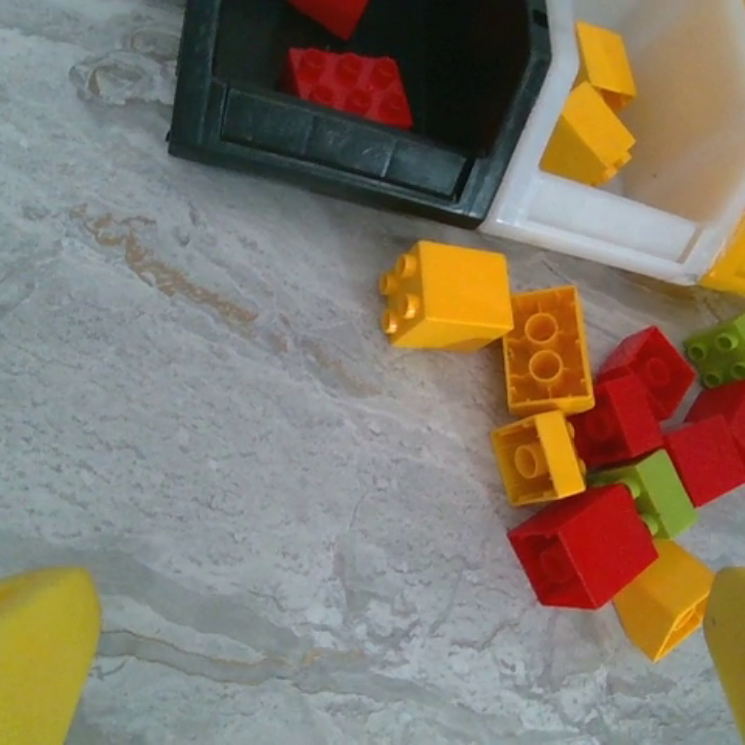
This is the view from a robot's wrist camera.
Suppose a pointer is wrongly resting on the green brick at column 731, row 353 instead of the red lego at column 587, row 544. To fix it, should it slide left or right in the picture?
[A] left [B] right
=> A
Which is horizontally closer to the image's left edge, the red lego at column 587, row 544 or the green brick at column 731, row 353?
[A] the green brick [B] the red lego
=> B
